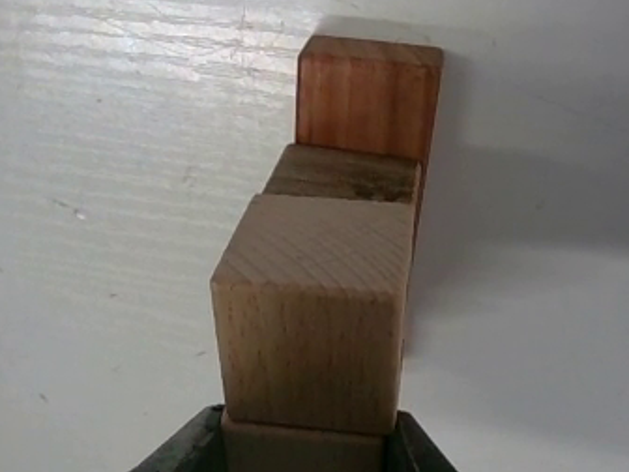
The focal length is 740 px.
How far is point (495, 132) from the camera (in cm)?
16.8
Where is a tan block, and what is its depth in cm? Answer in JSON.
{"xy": [311, 274], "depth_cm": 11.5}
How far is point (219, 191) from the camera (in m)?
0.188
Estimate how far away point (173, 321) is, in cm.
21.6
